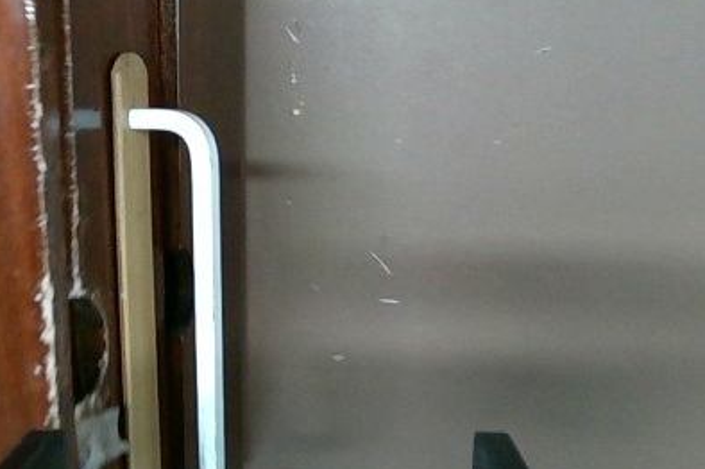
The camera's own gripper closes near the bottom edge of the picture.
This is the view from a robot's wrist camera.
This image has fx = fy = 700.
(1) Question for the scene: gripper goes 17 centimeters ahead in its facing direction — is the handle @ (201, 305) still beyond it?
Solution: nope
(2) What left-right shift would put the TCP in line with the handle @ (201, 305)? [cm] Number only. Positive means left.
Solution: 3.1
